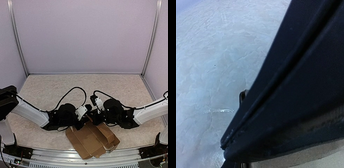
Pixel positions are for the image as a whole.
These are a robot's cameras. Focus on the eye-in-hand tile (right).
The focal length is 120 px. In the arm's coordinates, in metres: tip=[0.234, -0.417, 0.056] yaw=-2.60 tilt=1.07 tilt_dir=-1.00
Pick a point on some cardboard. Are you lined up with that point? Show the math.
Cardboard: pixel (332, 156)
Where the gripper would land if lowered vertically: (253, 150)
Offset right in the picture ≈ 0.103 m
Offset up in the picture ≈ -0.027 m
Picture right, in the arm's axes = (cos(yaw), sin(yaw)) = (cos(-2.60), sin(-2.60)) = (-0.857, -0.516)
Picture up, in the arm's axes = (-sin(yaw), cos(yaw)) = (0.516, -0.857)
Move = offset right × picture right + offset up × picture up = 0.103 × (-0.857, -0.516) + (-0.027) × (0.516, -0.857) = (-0.102, -0.030) m
New position = tip + move = (0.234, -0.417) + (-0.102, -0.030) = (0.132, -0.447) m
Length of the move = √((-0.102)² + (-0.030)²) = 0.106 m
Lined up (within 0.02 m)? 0.106 ≥ 0.02, so no
